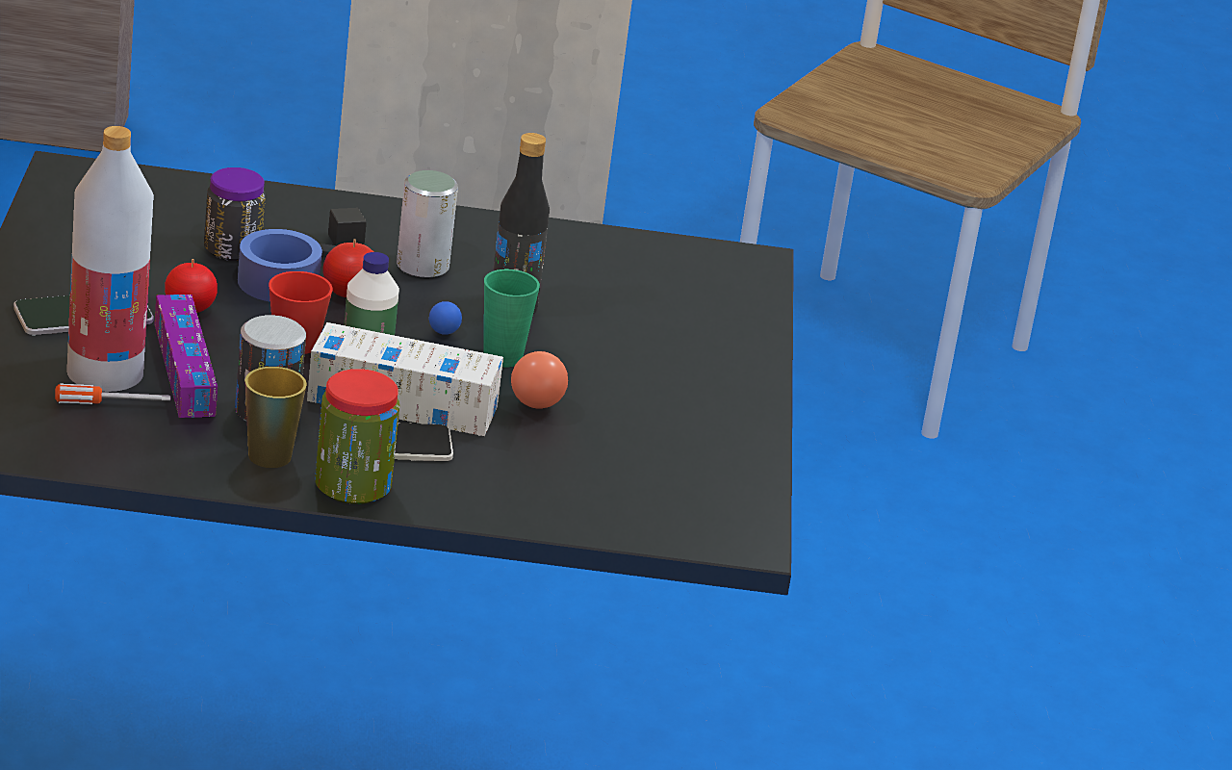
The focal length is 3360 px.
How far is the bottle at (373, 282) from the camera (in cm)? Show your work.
Physical size ≈ 9.3 cm
Endpoints: (369, 330), (376, 252)
Size in the image = √((376 - 369)² + (330 - 252)²) = 78 px
Depth = focal length × physical size / size in the image = 3360 × 9.3 / 78 = 400.6 cm
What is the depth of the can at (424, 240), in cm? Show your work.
Physical size ≈ 13.5 cm
Endpoints: (421, 278), (432, 170)
Size in the image = √((432 - 421)² + (278 - 170)²) = 109 px
Depth = focal length × physical size / size in the image = 3360 × 13.5 / 109 = 416.1 cm
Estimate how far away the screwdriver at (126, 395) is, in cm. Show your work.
Physical size ≈ 12.9 cm
Endpoints: (55, 392), (169, 398)
Size in the image = √((169 - 55)² + (398 - 392)²) = 114 px
Depth = focal length × physical size / size in the image = 3360 × 12.9 / 114 = 380.2 cm
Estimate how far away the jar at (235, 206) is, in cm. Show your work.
Physical size ≈ 11.5 cm
Endpoints: (231, 260), (238, 167)
Size in the image = √((238 - 231)² + (260 - 167)²) = 93 px
Depth = focal length × physical size / size in the image = 3360 × 11.5 / 93 = 415.5 cm
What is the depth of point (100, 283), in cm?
379.0
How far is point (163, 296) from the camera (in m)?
3.981
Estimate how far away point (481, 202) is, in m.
5.964
